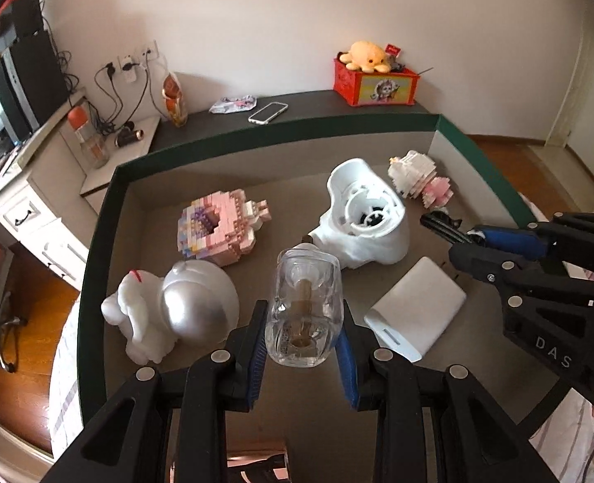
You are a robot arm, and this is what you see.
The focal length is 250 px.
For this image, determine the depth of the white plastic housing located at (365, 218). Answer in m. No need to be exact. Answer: Roughly 0.13 m
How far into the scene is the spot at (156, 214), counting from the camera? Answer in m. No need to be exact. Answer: Roughly 0.18 m
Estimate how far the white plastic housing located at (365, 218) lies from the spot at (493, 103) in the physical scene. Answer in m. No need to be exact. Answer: Roughly 2.01 m
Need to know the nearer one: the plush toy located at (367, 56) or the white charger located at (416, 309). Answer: The white charger
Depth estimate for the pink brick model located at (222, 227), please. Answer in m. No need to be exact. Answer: Roughly 0.15 m
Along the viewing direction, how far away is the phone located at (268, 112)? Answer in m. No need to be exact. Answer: Roughly 0.88 m
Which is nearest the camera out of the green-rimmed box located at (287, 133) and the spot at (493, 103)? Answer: The green-rimmed box located at (287, 133)
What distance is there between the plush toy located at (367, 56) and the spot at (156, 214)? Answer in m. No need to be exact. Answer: Roughly 0.96 m
